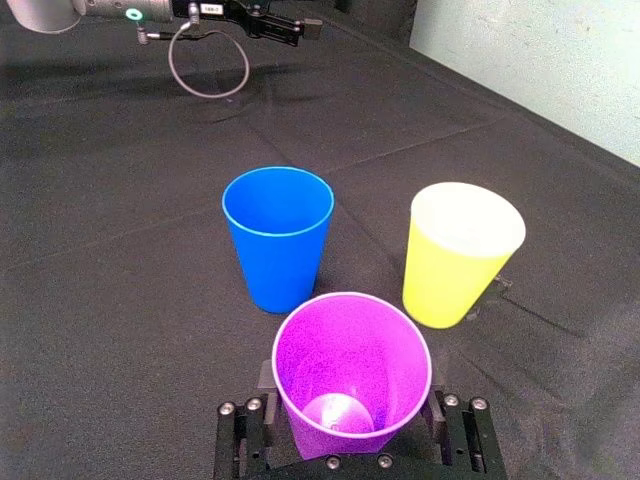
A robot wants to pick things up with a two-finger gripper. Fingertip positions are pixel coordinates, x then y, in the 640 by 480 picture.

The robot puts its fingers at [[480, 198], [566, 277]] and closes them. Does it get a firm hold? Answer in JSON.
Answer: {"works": false, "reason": "misses"}

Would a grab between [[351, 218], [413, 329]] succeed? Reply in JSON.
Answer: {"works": false, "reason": "misses"}

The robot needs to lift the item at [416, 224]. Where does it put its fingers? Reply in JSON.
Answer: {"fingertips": [[388, 226], [523, 279]]}

